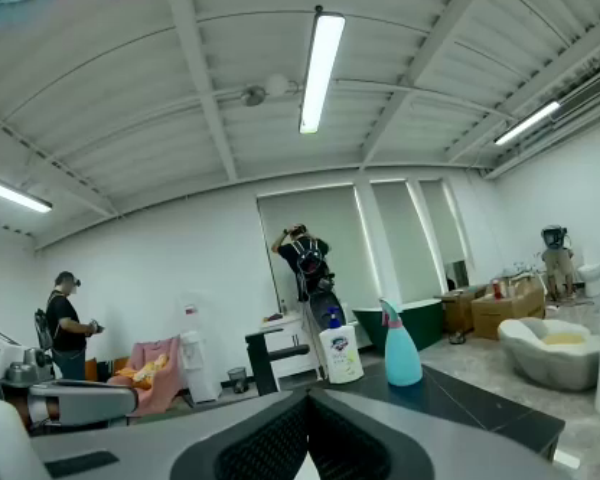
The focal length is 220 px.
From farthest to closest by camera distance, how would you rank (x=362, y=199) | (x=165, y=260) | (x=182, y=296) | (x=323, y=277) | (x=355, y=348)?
(x=362, y=199) > (x=165, y=260) > (x=182, y=296) > (x=323, y=277) > (x=355, y=348)

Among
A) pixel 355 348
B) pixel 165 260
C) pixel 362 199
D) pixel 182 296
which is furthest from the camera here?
pixel 362 199

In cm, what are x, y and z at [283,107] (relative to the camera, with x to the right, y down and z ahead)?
(-18.2, -143.9, 225.1)

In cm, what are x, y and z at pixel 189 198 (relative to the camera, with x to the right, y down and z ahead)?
(-162.0, -65.6, 308.3)

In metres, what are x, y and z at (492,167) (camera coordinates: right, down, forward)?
(3.912, -1.676, 3.612)

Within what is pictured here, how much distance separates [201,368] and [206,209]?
7.025 ft

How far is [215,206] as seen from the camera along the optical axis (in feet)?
10.168

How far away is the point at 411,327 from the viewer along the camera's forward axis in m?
2.290

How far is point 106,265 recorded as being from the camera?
2637mm

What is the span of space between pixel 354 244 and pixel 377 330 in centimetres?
135.4

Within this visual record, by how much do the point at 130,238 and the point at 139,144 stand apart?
1.449 metres

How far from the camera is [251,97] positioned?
1.607 meters

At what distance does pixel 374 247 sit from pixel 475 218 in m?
2.245

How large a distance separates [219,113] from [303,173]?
1.607 meters

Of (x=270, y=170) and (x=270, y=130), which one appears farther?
(x=270, y=170)

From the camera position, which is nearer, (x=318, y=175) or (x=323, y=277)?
(x=323, y=277)

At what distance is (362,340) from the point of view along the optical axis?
2.639m

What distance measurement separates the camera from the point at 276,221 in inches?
126.98

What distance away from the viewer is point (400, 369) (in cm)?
39.1

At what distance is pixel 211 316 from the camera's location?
8.726ft

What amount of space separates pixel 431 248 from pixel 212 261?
343.8 centimetres

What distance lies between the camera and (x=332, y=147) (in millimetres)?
3128
